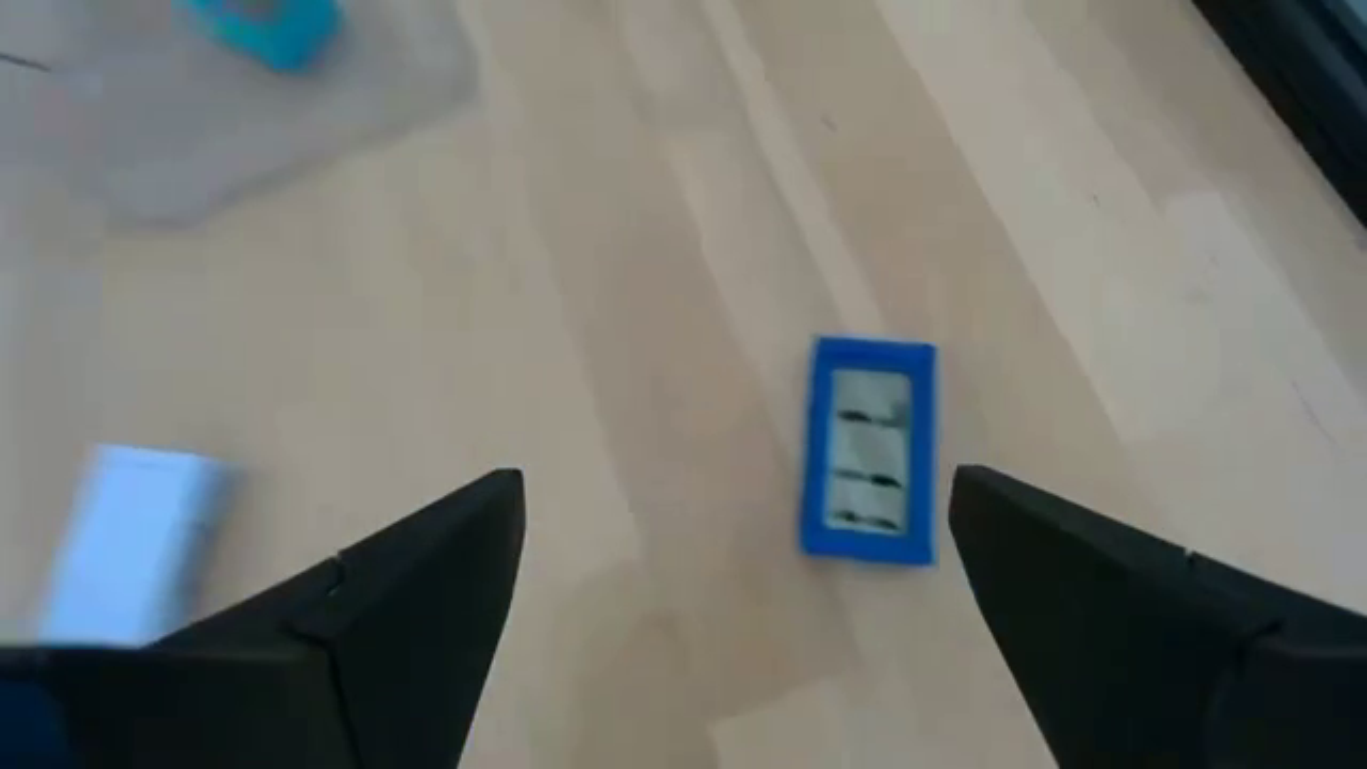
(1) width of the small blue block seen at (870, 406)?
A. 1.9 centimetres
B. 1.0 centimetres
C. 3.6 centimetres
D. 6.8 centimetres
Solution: C
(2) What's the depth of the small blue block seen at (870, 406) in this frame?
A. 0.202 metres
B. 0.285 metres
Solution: A
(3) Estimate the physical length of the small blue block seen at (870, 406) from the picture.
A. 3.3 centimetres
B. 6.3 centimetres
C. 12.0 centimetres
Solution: B
